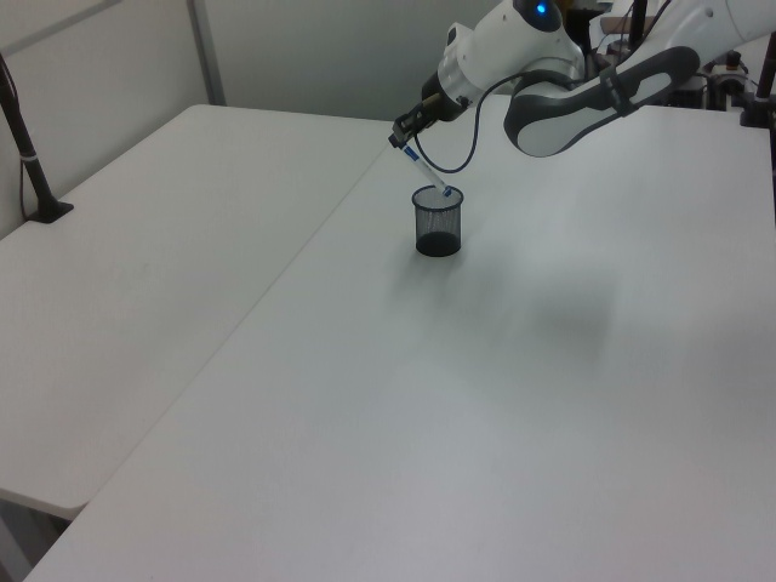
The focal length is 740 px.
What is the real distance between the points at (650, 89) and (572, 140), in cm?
12.0
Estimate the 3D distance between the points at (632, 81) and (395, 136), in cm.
42.4
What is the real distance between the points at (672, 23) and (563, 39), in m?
0.152
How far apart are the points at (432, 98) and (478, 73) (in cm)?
10.1
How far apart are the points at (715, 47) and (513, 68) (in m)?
0.256
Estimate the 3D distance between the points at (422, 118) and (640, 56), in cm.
35.1
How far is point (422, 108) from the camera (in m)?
1.141
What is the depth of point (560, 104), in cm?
96.8
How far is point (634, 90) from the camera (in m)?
0.929
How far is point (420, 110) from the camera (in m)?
1.147
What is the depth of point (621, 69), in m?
0.926
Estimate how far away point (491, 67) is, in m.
1.021
